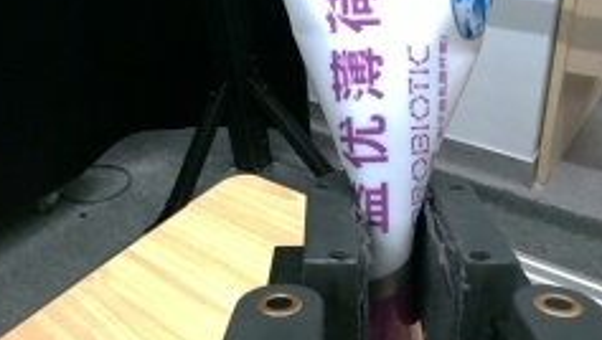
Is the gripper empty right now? No, it's holding something.
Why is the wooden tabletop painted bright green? It isn't green; it's a light wood colour.
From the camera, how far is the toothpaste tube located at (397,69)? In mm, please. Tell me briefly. Estimated at 78 mm.
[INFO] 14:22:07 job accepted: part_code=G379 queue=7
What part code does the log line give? G379
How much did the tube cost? I can't tell its price from the photo.
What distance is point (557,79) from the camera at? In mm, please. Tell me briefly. It's roughly 1260 mm from the lens.
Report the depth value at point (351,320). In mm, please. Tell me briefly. Point (351,320) sits about 77 mm away.
